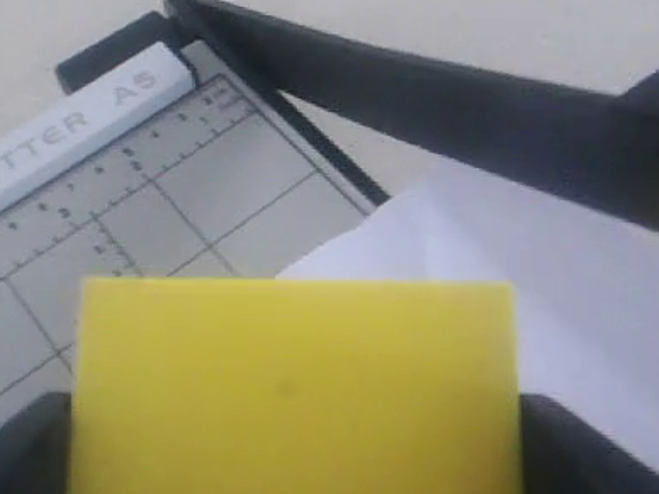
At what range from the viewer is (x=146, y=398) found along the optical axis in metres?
0.110

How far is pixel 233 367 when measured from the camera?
0.112 metres

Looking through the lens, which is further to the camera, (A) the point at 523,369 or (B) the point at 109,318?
(A) the point at 523,369

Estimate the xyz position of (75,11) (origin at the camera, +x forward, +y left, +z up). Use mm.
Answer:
(329, 102, 95)

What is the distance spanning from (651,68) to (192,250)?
17.8cm

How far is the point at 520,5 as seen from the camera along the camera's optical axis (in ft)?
1.036

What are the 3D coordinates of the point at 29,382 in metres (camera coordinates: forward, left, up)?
(0.211, 0.078, -0.036)

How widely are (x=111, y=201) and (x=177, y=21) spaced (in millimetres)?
70

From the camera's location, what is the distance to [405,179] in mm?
280

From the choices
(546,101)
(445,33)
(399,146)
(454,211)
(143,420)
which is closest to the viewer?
(143,420)

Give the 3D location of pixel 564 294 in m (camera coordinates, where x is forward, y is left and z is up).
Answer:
(0.216, -0.061, -0.012)

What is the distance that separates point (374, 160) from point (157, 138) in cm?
7.8

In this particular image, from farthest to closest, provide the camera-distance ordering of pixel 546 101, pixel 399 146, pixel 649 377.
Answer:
1. pixel 399 146
2. pixel 649 377
3. pixel 546 101

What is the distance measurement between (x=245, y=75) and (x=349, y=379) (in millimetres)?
164

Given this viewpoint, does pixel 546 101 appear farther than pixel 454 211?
No

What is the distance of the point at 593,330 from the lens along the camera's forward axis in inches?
8.28

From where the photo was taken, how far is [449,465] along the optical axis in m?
0.110

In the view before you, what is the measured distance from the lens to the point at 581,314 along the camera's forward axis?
212 mm

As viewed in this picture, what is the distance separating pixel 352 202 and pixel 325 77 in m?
0.036

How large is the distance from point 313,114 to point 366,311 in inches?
7.44

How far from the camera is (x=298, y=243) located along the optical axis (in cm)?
22.7

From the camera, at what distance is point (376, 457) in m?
0.109

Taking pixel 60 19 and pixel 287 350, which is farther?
pixel 60 19
